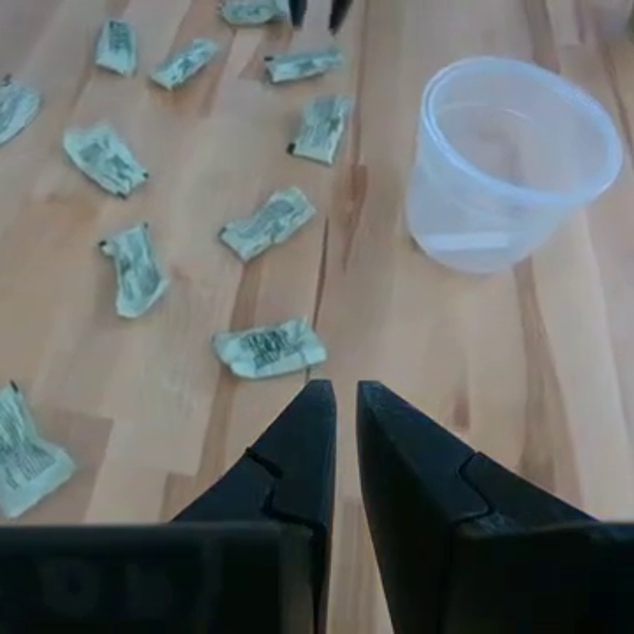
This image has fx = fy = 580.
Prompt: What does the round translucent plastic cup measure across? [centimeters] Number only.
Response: 9.2

